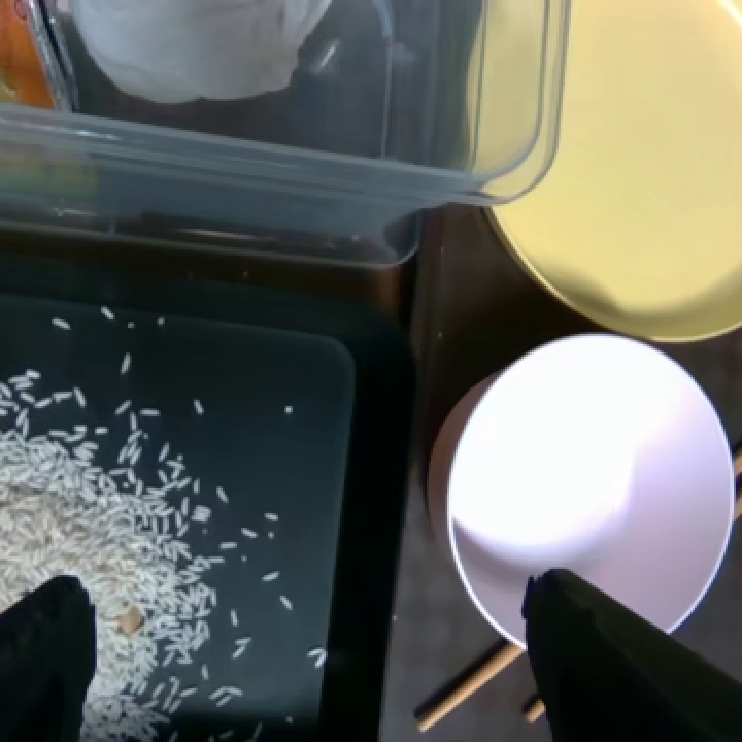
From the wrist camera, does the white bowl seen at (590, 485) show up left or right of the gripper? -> right
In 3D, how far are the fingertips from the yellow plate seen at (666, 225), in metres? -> about 0.284 metres
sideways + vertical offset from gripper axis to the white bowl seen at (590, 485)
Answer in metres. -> right 0.124 metres, down 0.098 metres
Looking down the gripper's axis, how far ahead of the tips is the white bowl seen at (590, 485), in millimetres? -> about 167 millimetres
